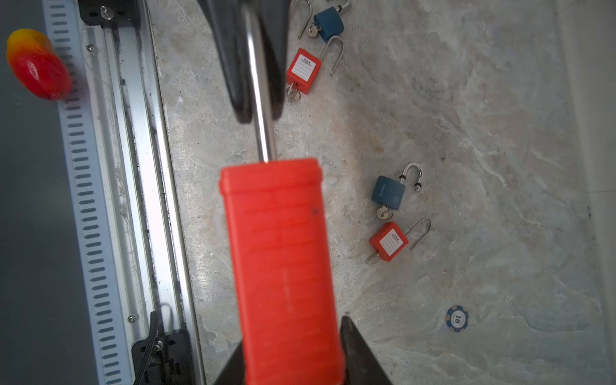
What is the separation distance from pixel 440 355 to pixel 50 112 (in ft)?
2.23

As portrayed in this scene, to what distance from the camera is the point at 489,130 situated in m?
0.38

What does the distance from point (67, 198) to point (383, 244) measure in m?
0.45

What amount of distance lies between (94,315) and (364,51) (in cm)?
54.6

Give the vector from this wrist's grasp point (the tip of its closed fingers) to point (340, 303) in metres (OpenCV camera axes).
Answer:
(0.071, 0.091, 0.249)

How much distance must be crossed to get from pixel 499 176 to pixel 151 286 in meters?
0.59

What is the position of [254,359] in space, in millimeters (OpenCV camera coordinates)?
(-8, 28, 42)

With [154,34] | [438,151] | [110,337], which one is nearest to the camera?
[110,337]

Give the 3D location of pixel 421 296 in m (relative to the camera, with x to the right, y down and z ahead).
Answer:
(0.208, 0.138, 0.360)

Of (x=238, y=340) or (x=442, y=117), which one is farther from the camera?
(x=442, y=117)

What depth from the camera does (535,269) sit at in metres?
0.39

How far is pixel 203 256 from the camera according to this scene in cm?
31.9

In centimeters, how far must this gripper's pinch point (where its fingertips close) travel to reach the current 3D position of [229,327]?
27.3

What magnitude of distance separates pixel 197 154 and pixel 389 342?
0.41 m

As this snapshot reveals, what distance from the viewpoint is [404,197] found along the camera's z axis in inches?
14.18

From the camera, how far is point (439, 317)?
363 millimetres

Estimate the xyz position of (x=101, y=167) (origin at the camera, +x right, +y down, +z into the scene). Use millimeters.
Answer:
(-271, -53, 300)

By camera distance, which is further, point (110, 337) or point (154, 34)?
point (154, 34)

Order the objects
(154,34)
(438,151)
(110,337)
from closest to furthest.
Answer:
(110,337), (154,34), (438,151)

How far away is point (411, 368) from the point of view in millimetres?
355

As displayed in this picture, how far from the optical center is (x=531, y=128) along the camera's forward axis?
1.290ft

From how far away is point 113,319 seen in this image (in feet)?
0.98

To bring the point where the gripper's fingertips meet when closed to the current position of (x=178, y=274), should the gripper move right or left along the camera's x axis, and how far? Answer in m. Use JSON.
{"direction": "left", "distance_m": 0.171}

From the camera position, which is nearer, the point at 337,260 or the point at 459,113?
the point at 337,260

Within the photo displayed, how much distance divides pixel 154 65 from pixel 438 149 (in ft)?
1.52

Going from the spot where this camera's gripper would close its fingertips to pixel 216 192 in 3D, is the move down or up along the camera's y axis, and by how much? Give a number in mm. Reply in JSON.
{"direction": "up", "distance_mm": 71}

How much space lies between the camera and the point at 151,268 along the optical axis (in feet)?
1.02
